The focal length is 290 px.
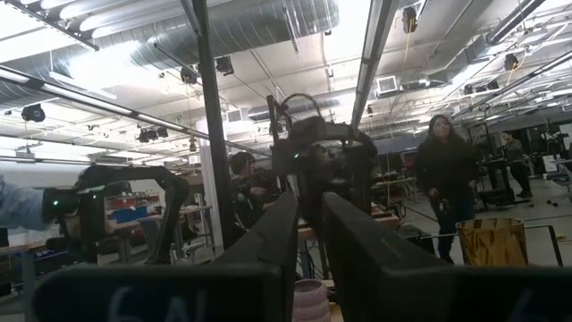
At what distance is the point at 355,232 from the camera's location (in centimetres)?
7.5

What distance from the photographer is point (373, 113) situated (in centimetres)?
518.4

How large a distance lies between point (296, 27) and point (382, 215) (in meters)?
1.786

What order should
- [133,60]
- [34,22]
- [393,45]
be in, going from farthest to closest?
1. [393,45]
2. [133,60]
3. [34,22]

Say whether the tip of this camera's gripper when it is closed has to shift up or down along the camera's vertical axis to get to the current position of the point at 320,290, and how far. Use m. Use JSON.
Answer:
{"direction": "down", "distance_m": 0.241}

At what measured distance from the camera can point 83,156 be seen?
190.63 inches

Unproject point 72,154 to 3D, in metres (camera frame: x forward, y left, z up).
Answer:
(4.767, 3.497, 0.095)

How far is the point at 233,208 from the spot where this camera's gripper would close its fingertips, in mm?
747

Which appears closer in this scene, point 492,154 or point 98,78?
point 98,78

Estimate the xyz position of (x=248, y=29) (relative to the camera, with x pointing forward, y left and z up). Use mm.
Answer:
(2564, 320, 1150)

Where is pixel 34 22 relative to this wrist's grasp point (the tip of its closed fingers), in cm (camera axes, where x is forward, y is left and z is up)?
(200.6, 184.2, 102.4)

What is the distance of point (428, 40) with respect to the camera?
11.848 feet

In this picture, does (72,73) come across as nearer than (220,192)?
No

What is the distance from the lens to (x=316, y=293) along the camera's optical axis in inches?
22.45

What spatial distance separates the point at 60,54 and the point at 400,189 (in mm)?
4865

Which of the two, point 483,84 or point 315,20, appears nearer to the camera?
point 315,20

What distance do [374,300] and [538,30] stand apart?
505.8 centimetres

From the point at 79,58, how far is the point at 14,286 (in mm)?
2504

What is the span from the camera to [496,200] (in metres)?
4.871

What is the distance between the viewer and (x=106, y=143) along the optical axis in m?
4.937

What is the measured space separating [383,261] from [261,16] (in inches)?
105.92

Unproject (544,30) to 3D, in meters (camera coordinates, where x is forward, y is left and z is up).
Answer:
(3.597, -3.251, 1.609)

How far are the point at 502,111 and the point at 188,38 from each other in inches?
210.82

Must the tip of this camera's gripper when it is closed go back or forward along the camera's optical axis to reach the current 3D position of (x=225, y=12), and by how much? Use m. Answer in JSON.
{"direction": "forward", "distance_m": 2.281}

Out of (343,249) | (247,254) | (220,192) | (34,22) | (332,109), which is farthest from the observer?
(332,109)

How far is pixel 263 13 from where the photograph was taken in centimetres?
242.6

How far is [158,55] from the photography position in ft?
8.631
